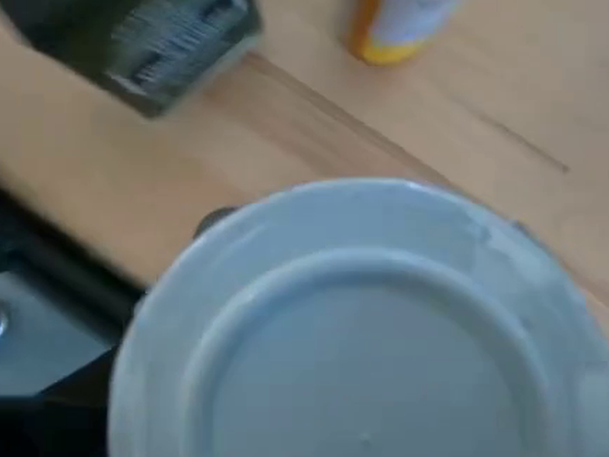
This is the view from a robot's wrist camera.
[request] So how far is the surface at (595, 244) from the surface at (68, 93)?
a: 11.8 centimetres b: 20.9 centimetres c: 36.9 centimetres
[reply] b
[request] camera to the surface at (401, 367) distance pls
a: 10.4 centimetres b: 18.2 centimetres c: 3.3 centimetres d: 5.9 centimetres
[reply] d
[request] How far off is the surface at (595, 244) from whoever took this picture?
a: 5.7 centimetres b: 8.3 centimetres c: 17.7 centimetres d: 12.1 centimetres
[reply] c
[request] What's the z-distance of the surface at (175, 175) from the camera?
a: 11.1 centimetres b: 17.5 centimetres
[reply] b
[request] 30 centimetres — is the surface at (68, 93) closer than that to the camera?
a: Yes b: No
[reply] a
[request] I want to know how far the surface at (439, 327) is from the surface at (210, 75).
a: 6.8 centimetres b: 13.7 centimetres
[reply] b
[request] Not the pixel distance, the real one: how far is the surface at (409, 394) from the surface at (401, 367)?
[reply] 0.3 centimetres
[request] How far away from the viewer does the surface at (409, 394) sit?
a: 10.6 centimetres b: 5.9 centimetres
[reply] b
